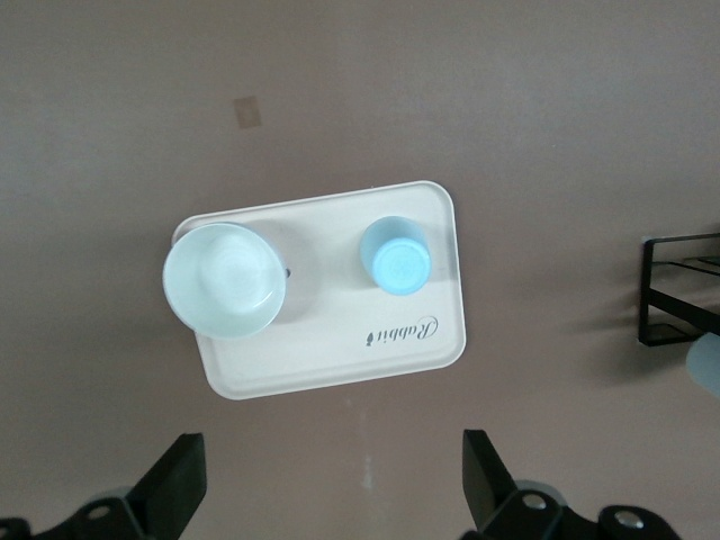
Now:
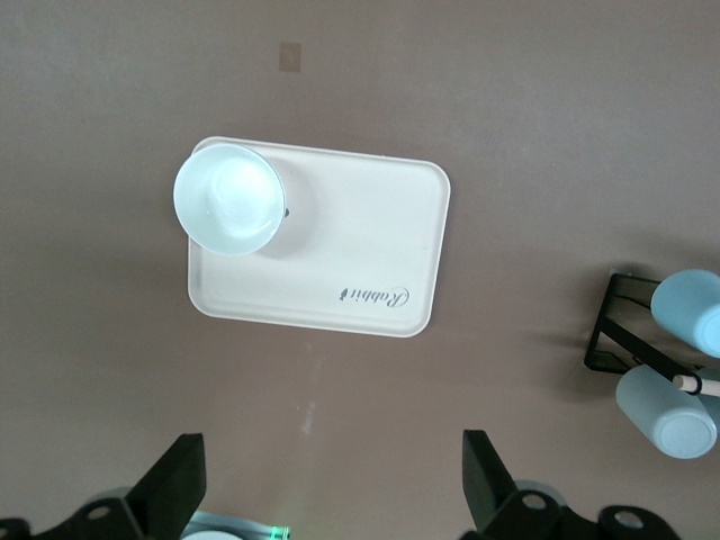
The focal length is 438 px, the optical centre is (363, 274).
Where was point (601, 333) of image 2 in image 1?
[649, 306]
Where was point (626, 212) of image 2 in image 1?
[642, 173]
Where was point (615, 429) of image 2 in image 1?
[690, 398]
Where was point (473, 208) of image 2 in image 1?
[480, 215]
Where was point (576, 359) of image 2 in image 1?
[630, 339]
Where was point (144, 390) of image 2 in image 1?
hidden
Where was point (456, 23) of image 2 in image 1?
[411, 28]
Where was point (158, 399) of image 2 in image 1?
[207, 496]
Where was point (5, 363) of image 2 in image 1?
[41, 503]
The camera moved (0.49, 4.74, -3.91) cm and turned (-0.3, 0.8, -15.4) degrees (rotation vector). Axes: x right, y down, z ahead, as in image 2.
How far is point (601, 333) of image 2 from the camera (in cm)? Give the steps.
In image 1: (649, 306)
Lens distortion: small
Corrected for the turn = (649, 306) rotated by (0.3, -0.8, 15.4) degrees = (622, 377)
Parallax in y = 377 - 333 = 44 px
Pixels from centre = 377 - 274 = 103 px
Depth = (focal length * move down - pixels from centre * move ahead) / parallax = (438 * 4.74 - 103 * (-3.91)) / 44 = (2076.12 - (-402.73)) / 44 = 2478.85 / 44 = 56.3 cm
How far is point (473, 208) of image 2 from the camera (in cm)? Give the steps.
In image 1: (480, 215)
Lens distortion: small
Corrected for the turn = (480, 215) rotated by (0.3, -0.8, 15.4) degrees = (485, 245)
Parallax in y = 245 - 208 = 37 px
Pixels from centre = 245 - 274 = -29 px
Depth = (focal length * move down - pixels from centre * move ahead) / parallax = (438 * 4.74 - (-29) * (-3.91)) / 37 = (2076.12 - 113.39) / 37 = 1962.73 / 37 = 53.0 cm
